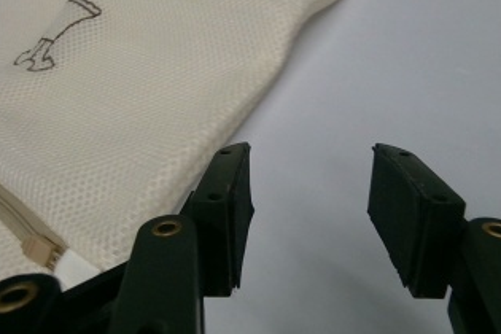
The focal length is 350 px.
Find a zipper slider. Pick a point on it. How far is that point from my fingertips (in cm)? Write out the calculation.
Where the fingertips would meet: pixel (308, 185), depth ≈ 11.2 cm
Zipper slider: pixel (43, 252), depth ≈ 16.2 cm
Ahead = object depth - fingertip depth = 16.2 - 11.2 = 5.0 cm
Right of the fingertips ≈ -12.1 cm
Down from the fingertips ≈ 3.5 cm
Distance = sqrt(ahead^2 + right^2 + down^2) = sqrt(5.0^2 + (-12.1)^2 + 3.5^2) = 13.6 cm
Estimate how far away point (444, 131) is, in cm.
16.4
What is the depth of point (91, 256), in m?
0.154
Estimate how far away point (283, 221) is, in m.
0.152
